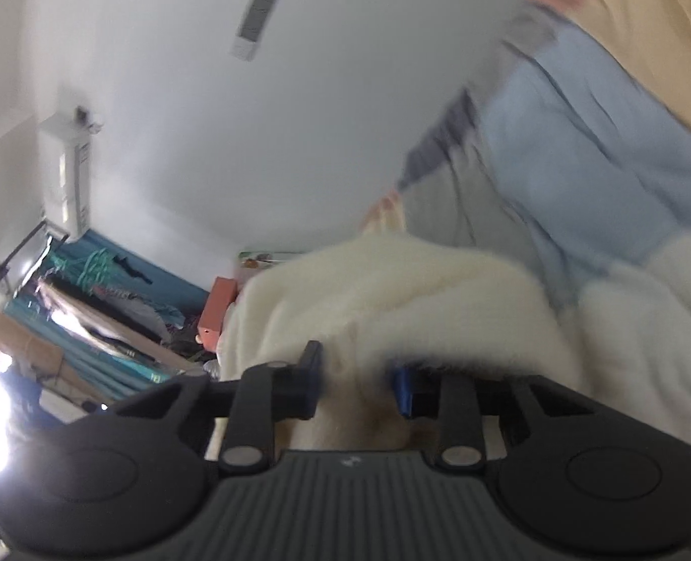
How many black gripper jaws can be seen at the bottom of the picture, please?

There are two black gripper jaws.

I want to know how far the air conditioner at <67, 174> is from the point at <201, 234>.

0.87 metres

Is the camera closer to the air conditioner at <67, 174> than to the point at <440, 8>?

no

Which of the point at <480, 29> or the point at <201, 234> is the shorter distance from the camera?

the point at <480, 29>

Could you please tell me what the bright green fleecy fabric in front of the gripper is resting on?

The fleecy fabric is cream, not green.

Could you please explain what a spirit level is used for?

A spirit level is used to check whether a surface is perfectly horizontal or vertical.

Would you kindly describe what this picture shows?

A black two-jawed gripper is close to a soft, pale piece of fabric in a tilted view of a room, with patchwork-like cloth on the right and hanging clothes on the left.

